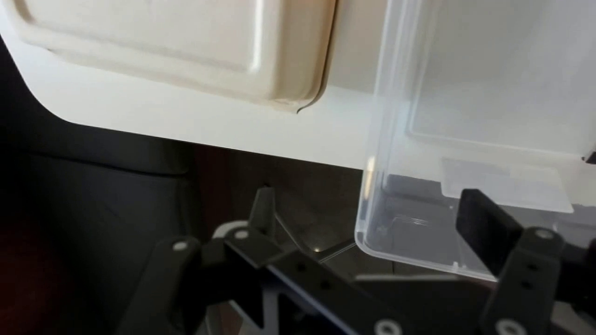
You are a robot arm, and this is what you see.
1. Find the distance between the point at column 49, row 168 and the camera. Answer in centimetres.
87.8
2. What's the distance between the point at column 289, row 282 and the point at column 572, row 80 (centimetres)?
26.3
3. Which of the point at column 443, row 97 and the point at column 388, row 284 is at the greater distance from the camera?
point at column 443, row 97
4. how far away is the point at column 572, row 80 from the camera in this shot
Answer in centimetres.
24.0
